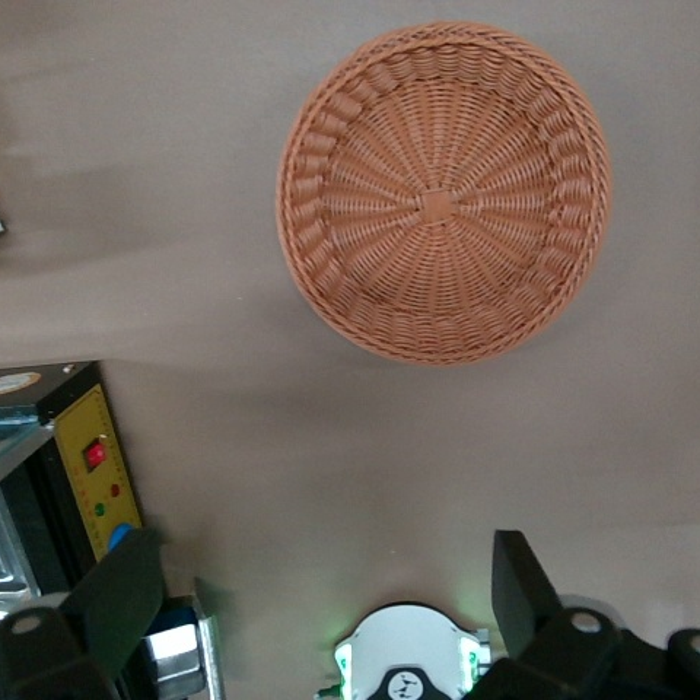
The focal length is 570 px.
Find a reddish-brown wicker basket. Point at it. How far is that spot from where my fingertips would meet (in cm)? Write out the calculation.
Where the fingertips would meet: at (330, 538), depth ≈ 16.3 cm
Reddish-brown wicker basket: at (445, 174), depth ≈ 52.8 cm
Forward = object depth - fingertip depth = 52.8 - 16.3 = 36.5 cm
Right of the fingertips ≈ 8.0 cm
Down from the fingertips ≈ -22.4 cm
Total distance = sqrt(forward^2 + right^2 + down^2) = sqrt(36.5^2 + 8.0^2 + (-22.4)^2) = 43.6 cm
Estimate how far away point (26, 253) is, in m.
0.584
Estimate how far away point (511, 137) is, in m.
0.515
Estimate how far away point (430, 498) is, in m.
0.667
